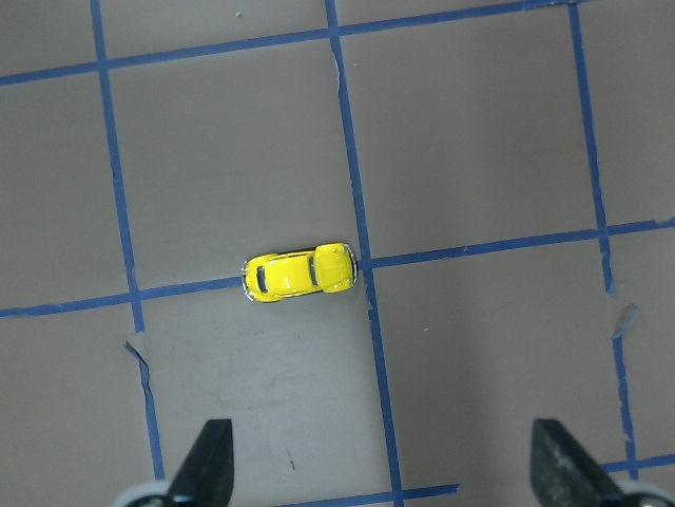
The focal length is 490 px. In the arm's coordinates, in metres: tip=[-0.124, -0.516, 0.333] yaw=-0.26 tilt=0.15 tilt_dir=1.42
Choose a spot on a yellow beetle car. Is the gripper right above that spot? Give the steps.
Yellow beetle car: pixel (272, 277)
Going straight down, the gripper lands at: (361, 322)
Gap right in the image ≈ -0.083 m
Gap up in the image ≈ 0.048 m
Image right, in the arm's axes = (cos(yaw), sin(yaw)) = (cos(-0.26), sin(-0.26)) = (0.966, -0.257)
Image up, in the arm's axes = (-sin(yaw), cos(yaw)) = (0.257, 0.966)
Move = gap right * image right + gap up * image up = -0.083 * (0.966, -0.257) + 0.048 * (0.257, 0.966) = (-0.068, 0.068) m
Target = tip + move = (-0.124, -0.516) + (-0.068, 0.068) = (-0.192, -0.448) m
Length of the move = sqrt((-0.068)^2 + 0.068^2) = 0.096 m
Lined up (within 0.02 m)? 0.096 >= 0.02, so no
